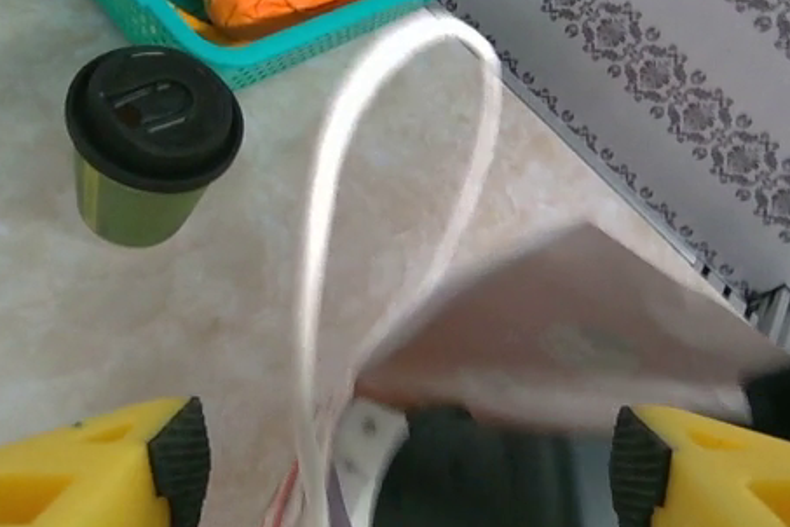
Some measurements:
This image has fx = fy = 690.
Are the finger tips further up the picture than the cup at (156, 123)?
No.
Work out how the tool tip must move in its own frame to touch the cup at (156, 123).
Left by 12.7 centimetres / down by 5.0 centimetres / forward by 25.0 centimetres.
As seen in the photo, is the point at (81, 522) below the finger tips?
Yes.
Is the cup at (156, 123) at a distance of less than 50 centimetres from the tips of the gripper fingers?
Yes.
